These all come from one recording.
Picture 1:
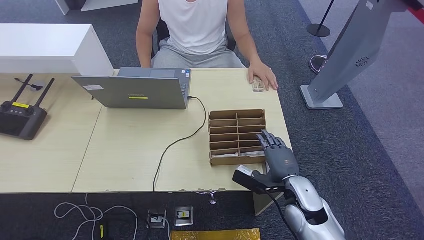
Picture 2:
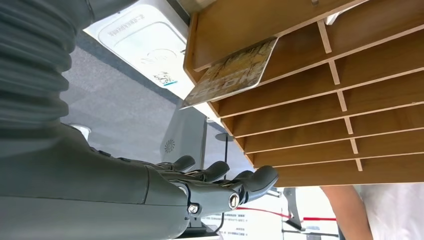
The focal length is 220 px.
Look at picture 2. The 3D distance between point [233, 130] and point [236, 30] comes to 0.094 metres.
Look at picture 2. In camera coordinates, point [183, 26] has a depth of 0.192 metres.
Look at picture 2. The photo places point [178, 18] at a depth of 0.187 metres.
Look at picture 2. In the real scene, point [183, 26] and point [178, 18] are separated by 0.007 metres, point to point.
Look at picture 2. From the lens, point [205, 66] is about 0.168 metres away.
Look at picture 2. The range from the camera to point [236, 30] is 0.160 metres.
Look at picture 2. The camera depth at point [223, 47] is 0.161 metres.
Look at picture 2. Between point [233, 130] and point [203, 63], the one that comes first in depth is point [203, 63].
